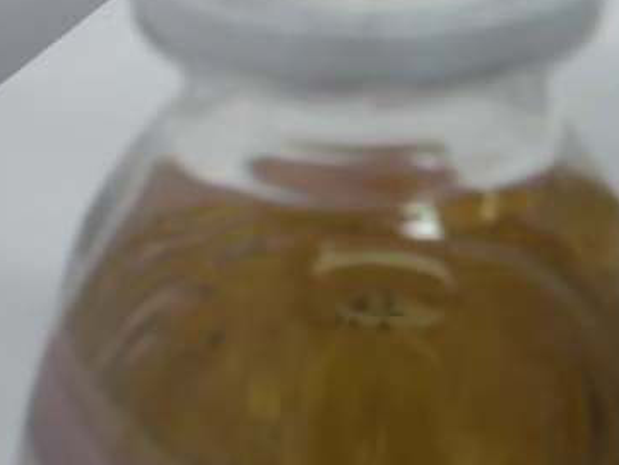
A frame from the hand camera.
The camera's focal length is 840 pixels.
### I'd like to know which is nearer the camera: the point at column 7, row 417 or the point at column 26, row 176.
point at column 7, row 417

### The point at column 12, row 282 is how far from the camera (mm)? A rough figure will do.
374

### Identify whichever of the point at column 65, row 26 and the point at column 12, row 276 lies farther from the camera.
point at column 65, row 26

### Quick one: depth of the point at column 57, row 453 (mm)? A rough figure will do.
289

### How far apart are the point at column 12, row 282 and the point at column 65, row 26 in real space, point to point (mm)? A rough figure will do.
291

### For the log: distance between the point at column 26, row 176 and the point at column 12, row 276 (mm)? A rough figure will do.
80

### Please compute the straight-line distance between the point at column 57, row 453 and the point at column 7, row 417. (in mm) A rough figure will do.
35

